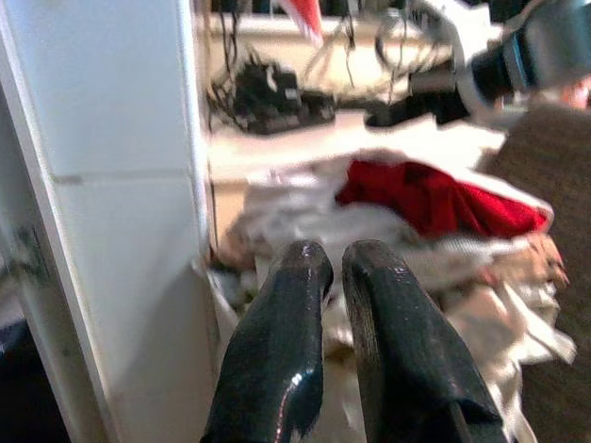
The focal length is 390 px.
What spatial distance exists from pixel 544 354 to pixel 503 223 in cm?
14.0

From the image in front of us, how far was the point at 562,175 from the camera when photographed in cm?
55.8

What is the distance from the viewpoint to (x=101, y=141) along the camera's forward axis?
0.334 meters

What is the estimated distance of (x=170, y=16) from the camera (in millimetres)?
307

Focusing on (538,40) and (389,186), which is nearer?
(538,40)

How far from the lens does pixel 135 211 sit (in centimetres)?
37.0

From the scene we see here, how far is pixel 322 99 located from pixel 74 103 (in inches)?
30.68

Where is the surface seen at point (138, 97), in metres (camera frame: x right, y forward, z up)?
(-0.134, 0.326, 0.106)

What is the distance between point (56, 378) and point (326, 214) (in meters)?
0.380

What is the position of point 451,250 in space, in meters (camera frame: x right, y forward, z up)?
(0.135, 0.328, -0.025)

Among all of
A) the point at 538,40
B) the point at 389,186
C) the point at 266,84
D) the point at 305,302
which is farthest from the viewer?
the point at 266,84

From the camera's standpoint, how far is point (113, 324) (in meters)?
0.413

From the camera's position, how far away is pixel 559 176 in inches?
22.10

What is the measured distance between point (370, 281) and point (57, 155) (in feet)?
1.117

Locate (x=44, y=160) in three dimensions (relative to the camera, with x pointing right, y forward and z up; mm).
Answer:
(-212, 324, 52)

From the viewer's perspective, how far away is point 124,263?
389mm

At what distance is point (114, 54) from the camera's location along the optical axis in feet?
1.010

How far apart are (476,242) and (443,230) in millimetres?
32

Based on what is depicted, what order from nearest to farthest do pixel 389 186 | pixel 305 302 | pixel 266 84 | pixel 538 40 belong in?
pixel 305 302 < pixel 538 40 < pixel 389 186 < pixel 266 84

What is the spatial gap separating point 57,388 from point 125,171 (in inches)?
11.74

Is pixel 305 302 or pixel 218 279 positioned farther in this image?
pixel 218 279

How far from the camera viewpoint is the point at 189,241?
400 millimetres

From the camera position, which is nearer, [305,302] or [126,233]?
[305,302]
